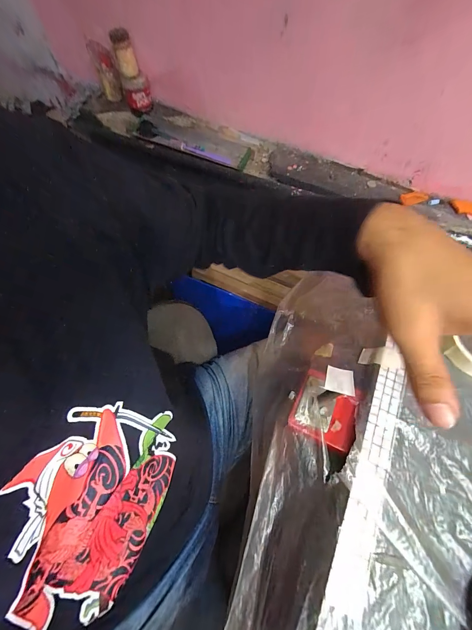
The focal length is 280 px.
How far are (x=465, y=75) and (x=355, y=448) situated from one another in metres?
0.703

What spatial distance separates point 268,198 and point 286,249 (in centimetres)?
17.6

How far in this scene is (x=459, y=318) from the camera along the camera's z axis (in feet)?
0.523

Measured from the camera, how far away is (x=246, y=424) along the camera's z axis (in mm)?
512

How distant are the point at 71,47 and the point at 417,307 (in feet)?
3.970

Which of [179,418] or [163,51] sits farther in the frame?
[163,51]

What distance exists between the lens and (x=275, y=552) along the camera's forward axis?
0.942 ft

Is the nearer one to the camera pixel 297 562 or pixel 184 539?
pixel 297 562

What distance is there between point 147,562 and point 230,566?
0.401 ft

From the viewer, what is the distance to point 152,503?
309mm

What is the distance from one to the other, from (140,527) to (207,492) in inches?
5.96

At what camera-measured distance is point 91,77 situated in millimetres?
876

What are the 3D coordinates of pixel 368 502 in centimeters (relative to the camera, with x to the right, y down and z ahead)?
(12.9, 18.4, 27.0)

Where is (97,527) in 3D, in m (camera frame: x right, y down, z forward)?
(-0.140, 0.213, 0.277)

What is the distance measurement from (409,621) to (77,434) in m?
0.321

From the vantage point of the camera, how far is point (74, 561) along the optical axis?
0.270 meters

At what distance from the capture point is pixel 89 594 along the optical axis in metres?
0.274

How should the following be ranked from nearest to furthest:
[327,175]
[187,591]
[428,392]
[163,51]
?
[428,392], [187,591], [327,175], [163,51]

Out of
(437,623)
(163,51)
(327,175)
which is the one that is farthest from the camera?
(163,51)

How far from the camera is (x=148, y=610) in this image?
0.351m

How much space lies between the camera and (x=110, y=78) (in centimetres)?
82.8

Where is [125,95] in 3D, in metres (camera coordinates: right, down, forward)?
(-0.337, -0.665, 0.836)

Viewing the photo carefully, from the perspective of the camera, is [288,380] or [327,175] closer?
[288,380]
